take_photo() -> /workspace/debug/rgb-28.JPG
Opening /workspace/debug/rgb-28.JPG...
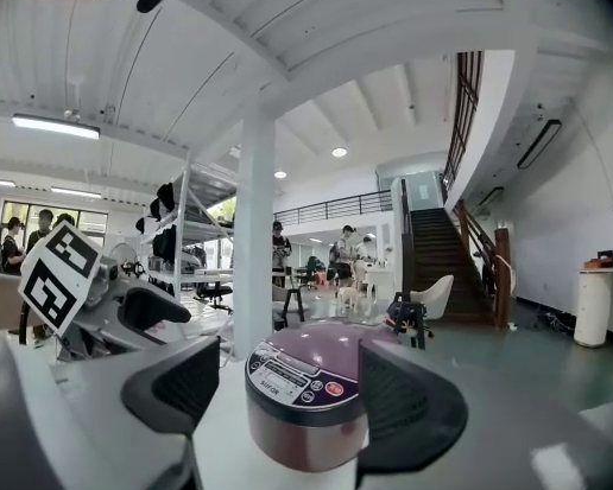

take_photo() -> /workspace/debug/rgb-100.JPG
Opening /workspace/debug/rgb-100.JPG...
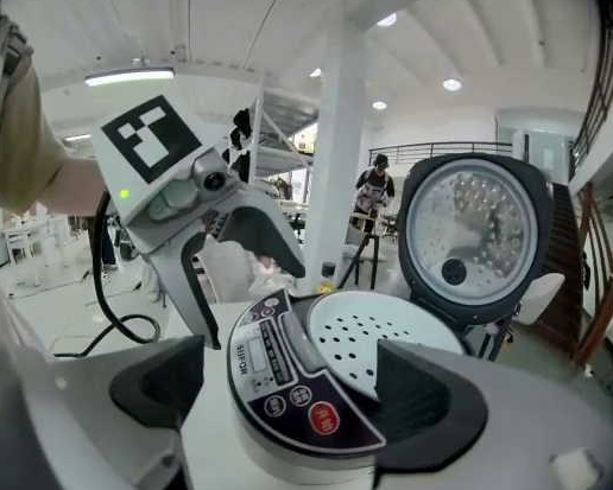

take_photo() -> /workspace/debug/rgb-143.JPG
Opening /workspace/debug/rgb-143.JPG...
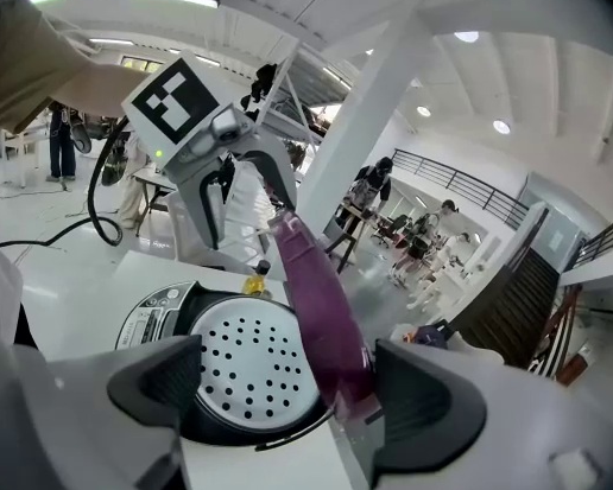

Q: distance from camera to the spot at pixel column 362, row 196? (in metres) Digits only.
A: 2.36
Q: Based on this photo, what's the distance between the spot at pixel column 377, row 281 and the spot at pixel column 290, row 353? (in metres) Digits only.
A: 2.86
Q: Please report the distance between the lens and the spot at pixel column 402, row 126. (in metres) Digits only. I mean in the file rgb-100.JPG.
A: 5.29
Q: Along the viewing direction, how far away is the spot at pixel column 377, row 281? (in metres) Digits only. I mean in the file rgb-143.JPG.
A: 2.88
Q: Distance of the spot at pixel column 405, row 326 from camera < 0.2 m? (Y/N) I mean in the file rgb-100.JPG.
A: N.
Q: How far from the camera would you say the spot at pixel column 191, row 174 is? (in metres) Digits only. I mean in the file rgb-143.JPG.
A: 0.15
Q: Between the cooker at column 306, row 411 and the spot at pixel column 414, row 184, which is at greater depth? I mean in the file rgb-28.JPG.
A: spot at pixel column 414, row 184
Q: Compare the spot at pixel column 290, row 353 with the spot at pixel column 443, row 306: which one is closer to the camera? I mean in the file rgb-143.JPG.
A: spot at pixel column 290, row 353
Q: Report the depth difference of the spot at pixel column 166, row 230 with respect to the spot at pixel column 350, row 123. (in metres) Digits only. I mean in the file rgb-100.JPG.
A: -0.96
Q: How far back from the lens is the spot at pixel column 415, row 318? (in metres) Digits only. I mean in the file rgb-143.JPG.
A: 2.42
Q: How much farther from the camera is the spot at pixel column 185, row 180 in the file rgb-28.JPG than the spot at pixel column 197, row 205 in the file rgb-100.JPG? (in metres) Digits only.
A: 0.94
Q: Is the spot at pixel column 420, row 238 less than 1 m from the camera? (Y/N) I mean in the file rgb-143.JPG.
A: N.
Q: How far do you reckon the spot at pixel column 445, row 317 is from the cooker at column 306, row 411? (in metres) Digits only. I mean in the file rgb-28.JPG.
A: 3.26
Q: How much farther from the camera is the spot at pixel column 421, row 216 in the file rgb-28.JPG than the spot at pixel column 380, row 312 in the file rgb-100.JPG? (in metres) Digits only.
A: 4.40
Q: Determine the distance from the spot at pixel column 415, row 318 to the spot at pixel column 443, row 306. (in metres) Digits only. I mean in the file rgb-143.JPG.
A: 0.46
